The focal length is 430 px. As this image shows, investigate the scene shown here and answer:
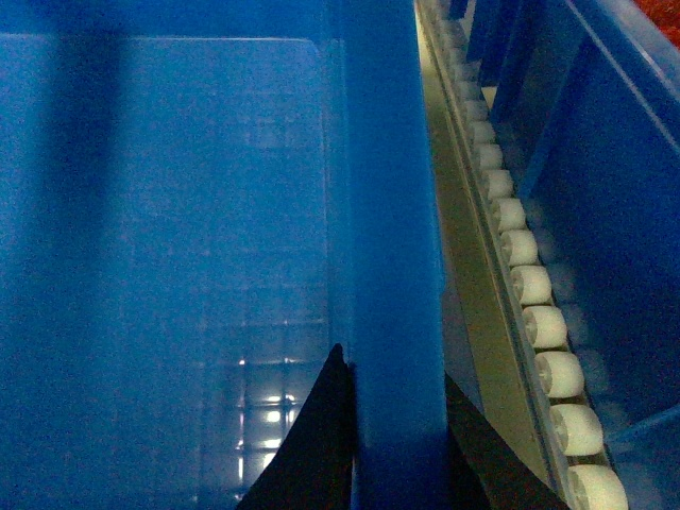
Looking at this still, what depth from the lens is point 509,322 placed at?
0.312 meters

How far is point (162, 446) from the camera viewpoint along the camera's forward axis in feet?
0.673

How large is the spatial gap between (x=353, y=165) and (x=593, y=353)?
0.846 feet

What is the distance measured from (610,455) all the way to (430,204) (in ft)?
0.878

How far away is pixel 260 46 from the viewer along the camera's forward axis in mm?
284

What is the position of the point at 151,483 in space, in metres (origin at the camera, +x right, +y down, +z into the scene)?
(-0.092, 0.103, 0.197)

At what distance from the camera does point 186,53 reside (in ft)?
0.908

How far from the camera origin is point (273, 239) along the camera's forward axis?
24.1 cm

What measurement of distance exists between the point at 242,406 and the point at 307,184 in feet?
0.423

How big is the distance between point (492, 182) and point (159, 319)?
285 mm

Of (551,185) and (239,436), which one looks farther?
(551,185)

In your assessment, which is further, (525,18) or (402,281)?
(525,18)

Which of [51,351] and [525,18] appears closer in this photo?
[51,351]

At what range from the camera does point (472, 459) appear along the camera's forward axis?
6.4 centimetres

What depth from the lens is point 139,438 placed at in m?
0.206

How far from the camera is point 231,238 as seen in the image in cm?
24.1

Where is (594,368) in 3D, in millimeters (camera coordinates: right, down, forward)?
(156, 67, 269)

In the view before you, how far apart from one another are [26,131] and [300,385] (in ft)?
0.736

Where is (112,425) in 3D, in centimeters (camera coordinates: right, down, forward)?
(-11.6, 8.0, 20.7)

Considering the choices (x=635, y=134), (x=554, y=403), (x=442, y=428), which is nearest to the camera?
(x=442, y=428)

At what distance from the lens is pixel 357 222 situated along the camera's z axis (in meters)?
0.075

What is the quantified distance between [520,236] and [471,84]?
0.592 ft

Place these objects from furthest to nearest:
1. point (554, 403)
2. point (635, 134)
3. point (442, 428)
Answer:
point (554, 403)
point (635, 134)
point (442, 428)
